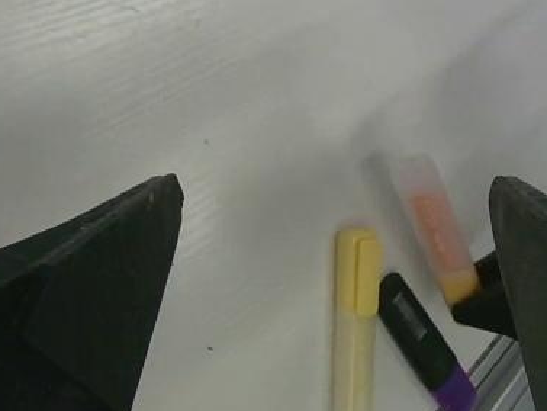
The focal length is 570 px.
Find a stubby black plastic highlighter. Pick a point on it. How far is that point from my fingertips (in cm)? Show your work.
Where the fingertips would meet: pixel (334, 185), depth ~ 14.9 cm
Stubby black plastic highlighter: pixel (405, 318), depth ~ 32.3 cm
Forward = object depth - fingertip depth = 32.3 - 14.9 = 17.4 cm
Right of the fingertips ~ 3.4 cm
Down from the fingertips ~ 9.5 cm
Total distance = sqrt(forward**2 + right**2 + down**2) = sqrt(17.4**2 + 3.4**2 + 9.5**2) = 20.1 cm
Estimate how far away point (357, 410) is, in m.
0.30
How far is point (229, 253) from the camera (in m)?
0.27
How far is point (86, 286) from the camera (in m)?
0.10
